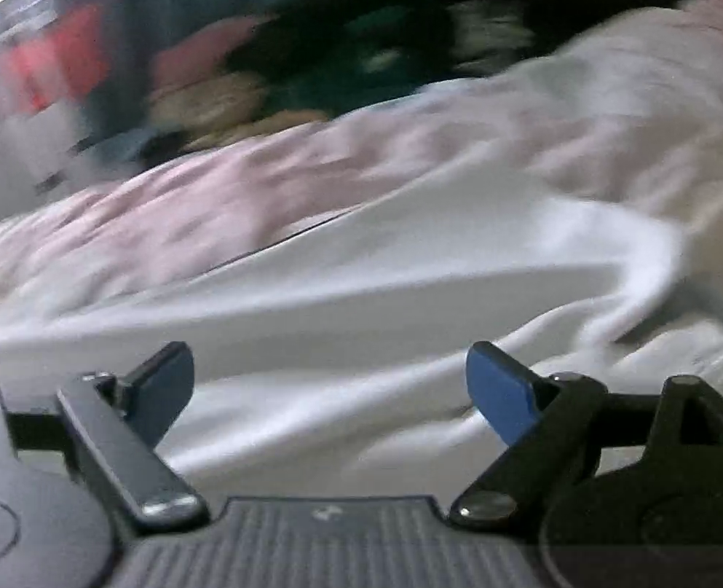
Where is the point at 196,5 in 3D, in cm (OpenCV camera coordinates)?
(-44.5, -77.2, 126.4)

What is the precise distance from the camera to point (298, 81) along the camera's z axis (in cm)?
111.6

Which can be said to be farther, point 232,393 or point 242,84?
point 242,84

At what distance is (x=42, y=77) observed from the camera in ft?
3.190

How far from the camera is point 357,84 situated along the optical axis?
1056 millimetres

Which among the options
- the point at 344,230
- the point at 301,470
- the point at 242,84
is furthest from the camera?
the point at 242,84

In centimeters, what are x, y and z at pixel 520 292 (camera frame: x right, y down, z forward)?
(9.6, 0.0, 31.8)

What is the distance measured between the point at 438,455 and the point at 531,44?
1.153m

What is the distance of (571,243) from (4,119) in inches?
45.42

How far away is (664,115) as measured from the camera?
43.3 cm

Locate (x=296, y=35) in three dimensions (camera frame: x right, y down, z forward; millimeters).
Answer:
(-150, -606, 1165)

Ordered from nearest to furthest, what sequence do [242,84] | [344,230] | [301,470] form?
[301,470] < [344,230] < [242,84]

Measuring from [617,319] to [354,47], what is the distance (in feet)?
3.370

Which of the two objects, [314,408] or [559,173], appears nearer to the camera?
[314,408]

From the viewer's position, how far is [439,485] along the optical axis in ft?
0.773

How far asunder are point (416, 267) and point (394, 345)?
66mm

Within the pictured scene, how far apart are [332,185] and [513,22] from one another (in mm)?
968

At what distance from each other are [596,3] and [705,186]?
3.249 feet

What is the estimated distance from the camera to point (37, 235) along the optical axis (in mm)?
508

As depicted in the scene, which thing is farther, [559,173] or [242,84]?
[242,84]

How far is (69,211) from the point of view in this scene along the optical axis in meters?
0.533

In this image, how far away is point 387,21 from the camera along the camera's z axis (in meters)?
1.092

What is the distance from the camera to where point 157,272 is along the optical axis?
0.425 metres
